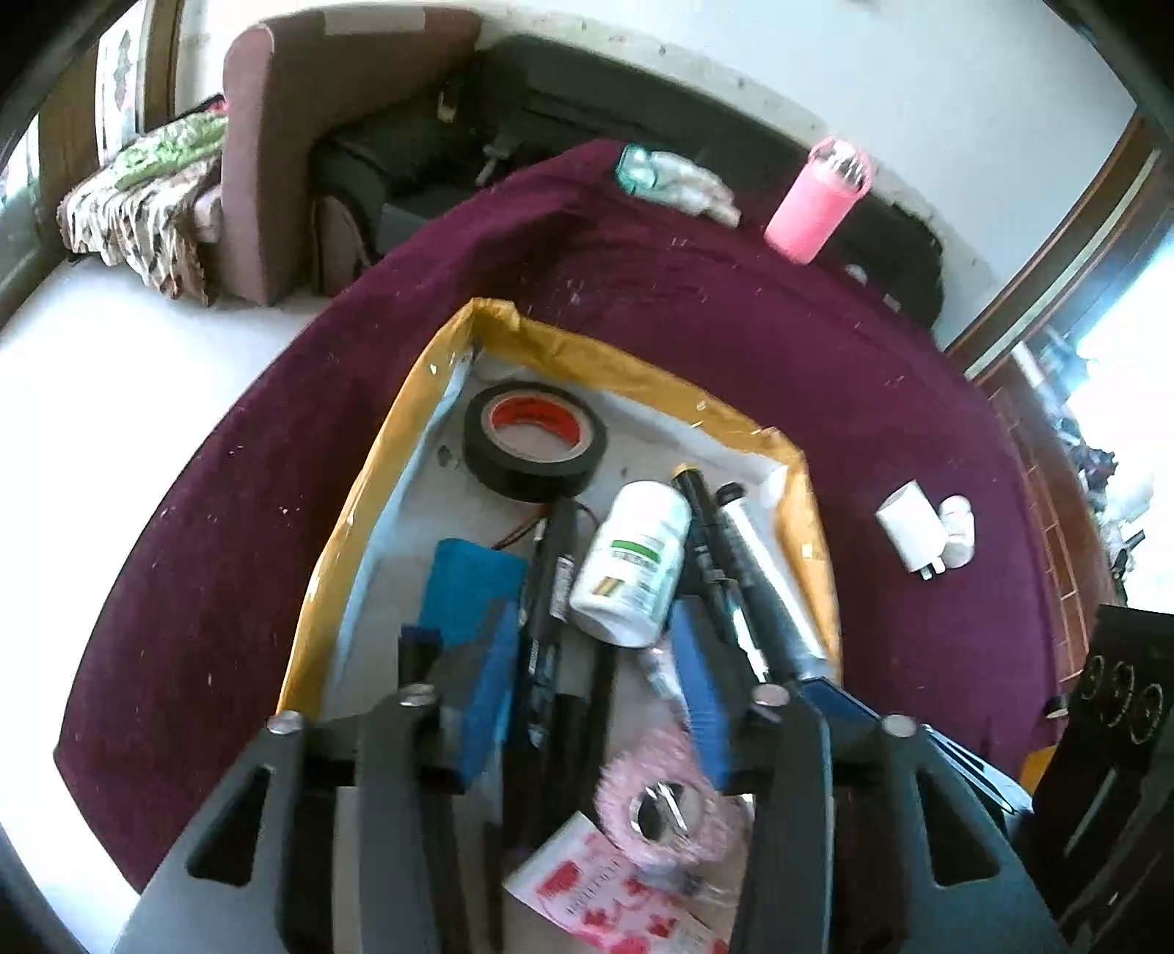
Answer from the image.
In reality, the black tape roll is 57 mm wide.
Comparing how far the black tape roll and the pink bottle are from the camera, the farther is the pink bottle.
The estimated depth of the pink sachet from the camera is 104 mm.
